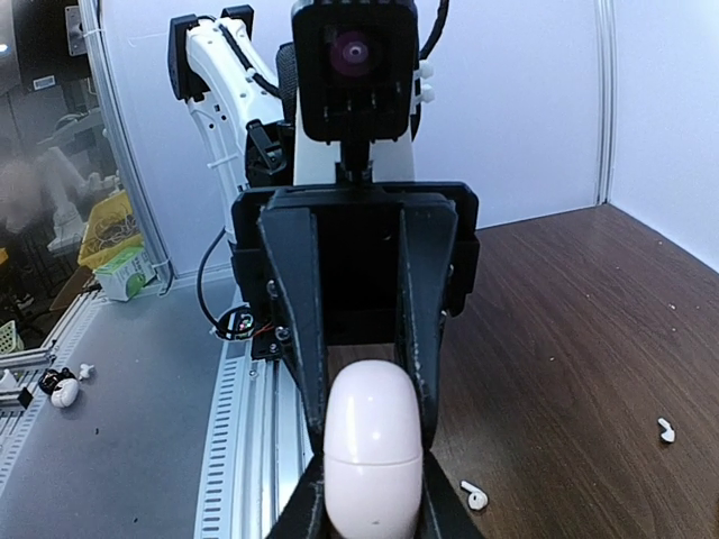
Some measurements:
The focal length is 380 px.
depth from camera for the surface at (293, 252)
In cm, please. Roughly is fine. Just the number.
12

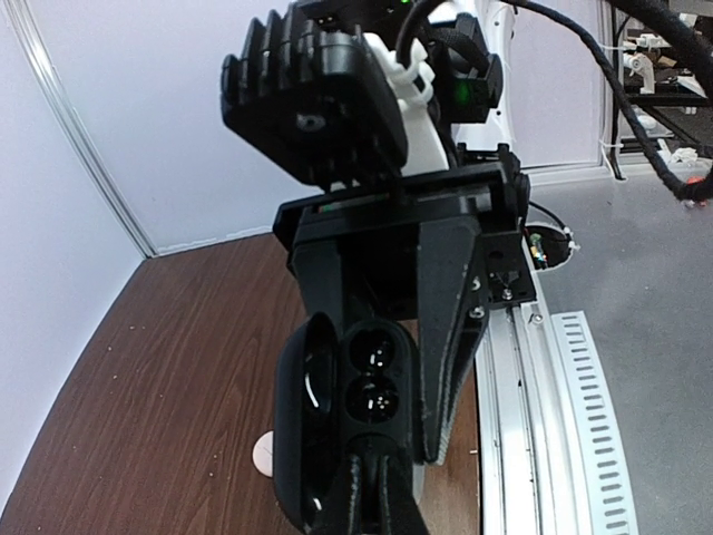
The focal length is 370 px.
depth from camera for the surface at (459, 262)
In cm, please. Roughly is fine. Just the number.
12

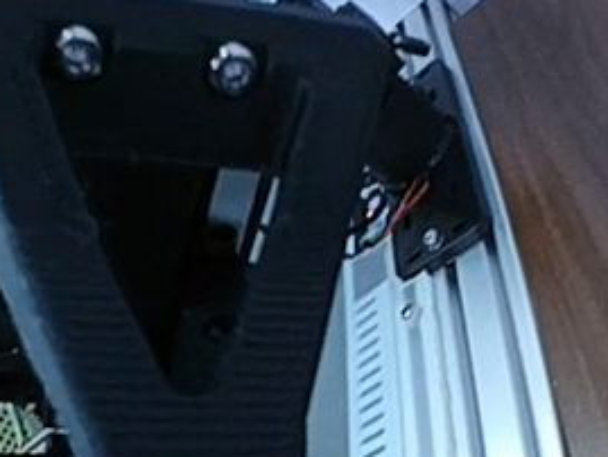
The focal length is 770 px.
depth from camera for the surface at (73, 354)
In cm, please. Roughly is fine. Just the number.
7

